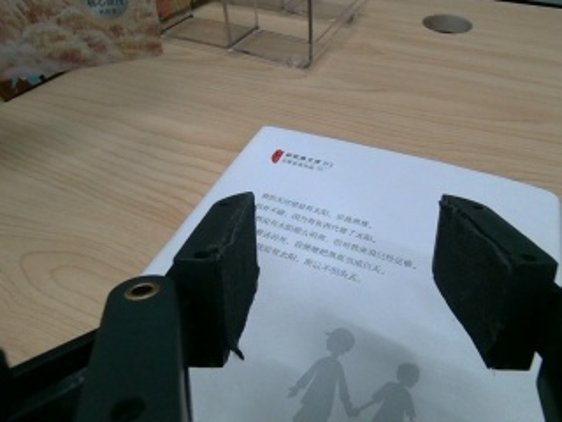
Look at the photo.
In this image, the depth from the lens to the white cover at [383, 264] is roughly 13.9cm.
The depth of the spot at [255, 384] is 11.5cm.
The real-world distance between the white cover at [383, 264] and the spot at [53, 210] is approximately 19.1cm.
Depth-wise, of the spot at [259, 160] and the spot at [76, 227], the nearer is the spot at [259, 160].
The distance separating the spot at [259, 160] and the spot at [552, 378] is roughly 14.7cm.
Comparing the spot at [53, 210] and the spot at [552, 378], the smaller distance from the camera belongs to the spot at [552, 378].
